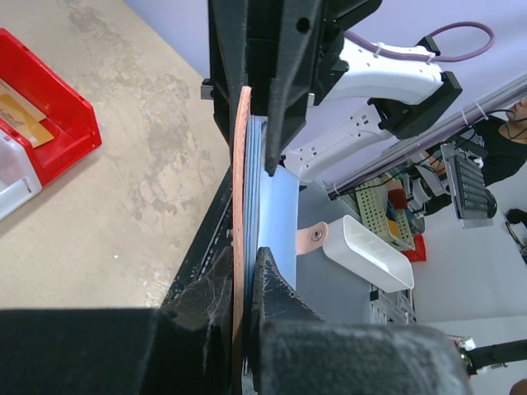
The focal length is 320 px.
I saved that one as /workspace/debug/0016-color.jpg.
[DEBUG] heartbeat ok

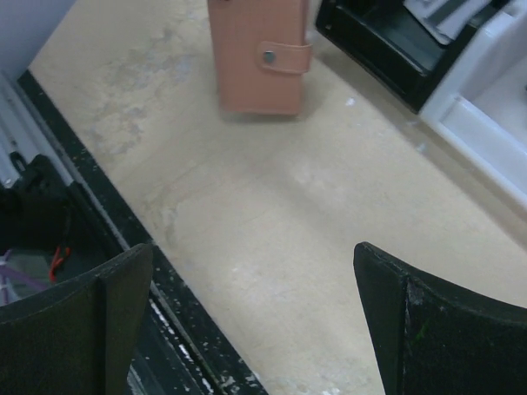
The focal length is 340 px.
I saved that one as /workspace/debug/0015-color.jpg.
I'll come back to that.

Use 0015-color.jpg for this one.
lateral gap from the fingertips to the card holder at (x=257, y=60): 0.4cm to the right
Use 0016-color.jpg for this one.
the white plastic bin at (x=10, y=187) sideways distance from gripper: 29.8cm to the left
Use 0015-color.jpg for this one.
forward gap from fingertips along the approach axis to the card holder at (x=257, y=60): 18.6cm
